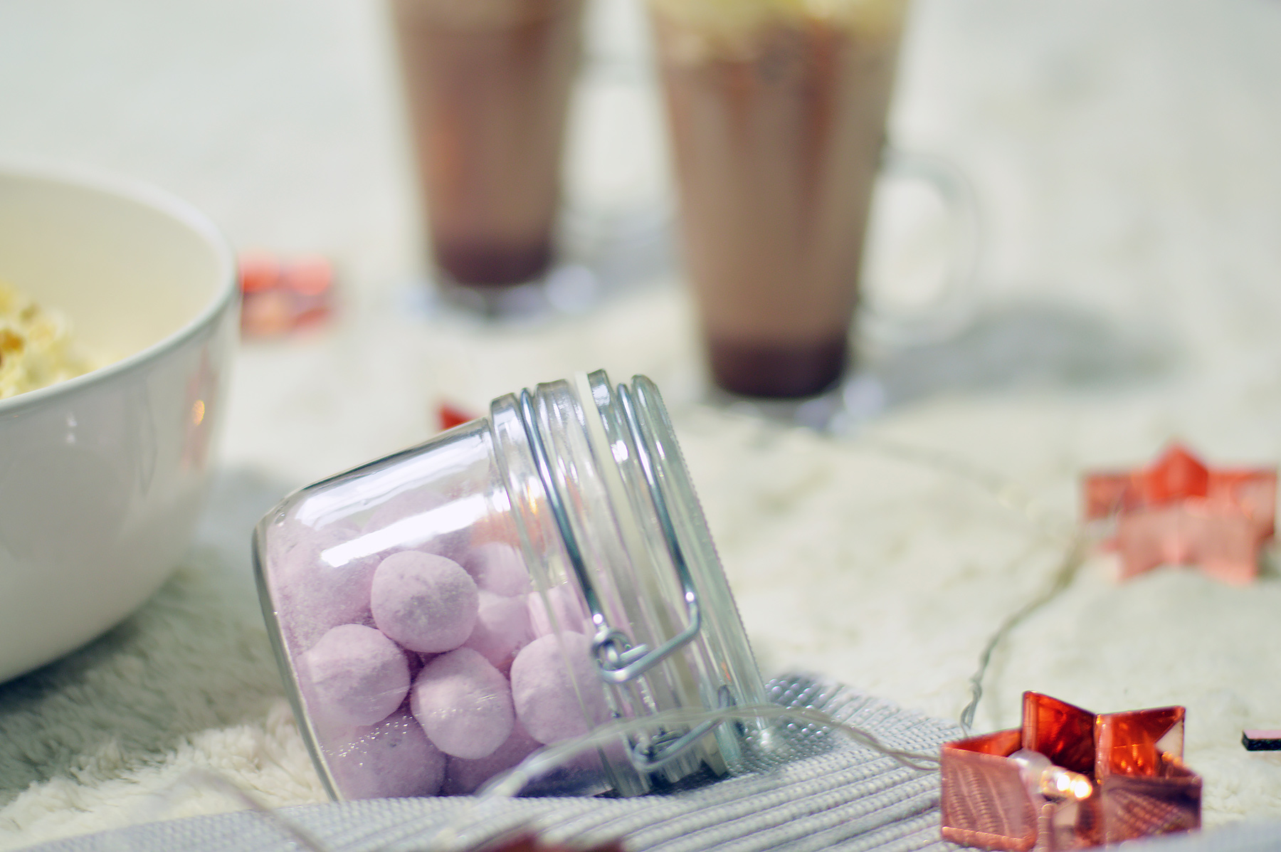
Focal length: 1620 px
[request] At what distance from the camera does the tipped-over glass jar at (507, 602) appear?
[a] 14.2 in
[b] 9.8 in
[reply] [a] 14.2 in
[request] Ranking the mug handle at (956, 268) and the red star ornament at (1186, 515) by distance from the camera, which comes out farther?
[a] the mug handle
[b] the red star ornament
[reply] [a] the mug handle
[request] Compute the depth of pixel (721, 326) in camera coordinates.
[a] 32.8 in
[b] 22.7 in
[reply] [b] 22.7 in
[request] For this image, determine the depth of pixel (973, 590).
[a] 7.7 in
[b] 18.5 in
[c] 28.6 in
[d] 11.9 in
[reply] [b] 18.5 in
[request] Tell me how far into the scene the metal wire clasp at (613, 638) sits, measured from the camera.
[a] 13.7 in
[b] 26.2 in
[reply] [a] 13.7 in
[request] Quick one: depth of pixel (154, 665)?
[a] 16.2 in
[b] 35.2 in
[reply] [a] 16.2 in
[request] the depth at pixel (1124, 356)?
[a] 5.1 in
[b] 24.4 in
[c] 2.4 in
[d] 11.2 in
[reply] [b] 24.4 in
